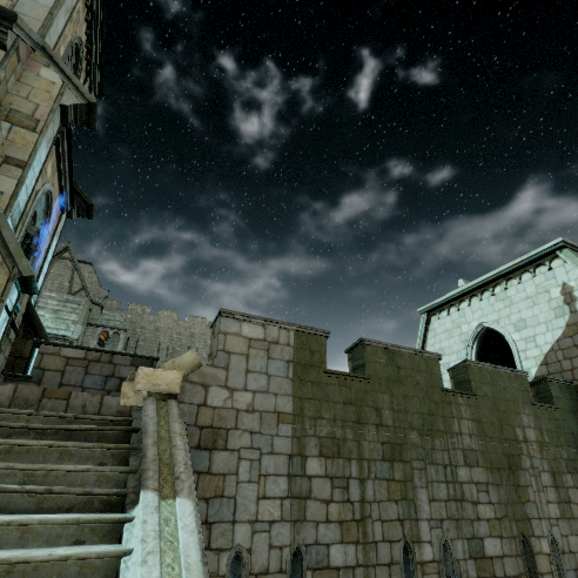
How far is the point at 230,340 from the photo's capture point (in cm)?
687

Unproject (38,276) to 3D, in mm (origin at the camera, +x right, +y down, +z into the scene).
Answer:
(-7205, -331, 10893)

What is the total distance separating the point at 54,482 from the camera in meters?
4.03

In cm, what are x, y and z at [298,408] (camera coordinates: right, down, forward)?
(19, 222, 691)

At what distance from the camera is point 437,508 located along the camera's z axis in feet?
24.1

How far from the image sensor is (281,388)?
692 cm

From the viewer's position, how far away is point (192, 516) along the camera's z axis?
3756 mm

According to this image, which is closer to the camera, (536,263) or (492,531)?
(492,531)

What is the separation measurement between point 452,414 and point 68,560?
25.5ft

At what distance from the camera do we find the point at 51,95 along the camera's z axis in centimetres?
882

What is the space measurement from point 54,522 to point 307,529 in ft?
13.3

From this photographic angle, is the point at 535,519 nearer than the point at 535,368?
Yes

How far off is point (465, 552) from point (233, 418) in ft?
17.6

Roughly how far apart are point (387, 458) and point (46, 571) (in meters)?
5.83

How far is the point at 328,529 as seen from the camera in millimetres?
6243

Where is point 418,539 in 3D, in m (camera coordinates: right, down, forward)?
(2.41, 4.67, 6.88)

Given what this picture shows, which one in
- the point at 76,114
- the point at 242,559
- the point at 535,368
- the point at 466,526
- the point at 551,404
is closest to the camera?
the point at 242,559

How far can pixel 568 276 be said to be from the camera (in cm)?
1194

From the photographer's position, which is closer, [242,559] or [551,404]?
[242,559]

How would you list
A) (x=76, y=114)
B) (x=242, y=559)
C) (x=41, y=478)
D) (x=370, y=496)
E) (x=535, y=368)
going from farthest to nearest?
(x=535, y=368) > (x=76, y=114) > (x=370, y=496) > (x=242, y=559) > (x=41, y=478)

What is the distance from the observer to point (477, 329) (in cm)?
1451

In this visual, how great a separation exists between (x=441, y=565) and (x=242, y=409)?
475 centimetres

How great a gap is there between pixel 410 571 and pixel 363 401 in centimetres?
300
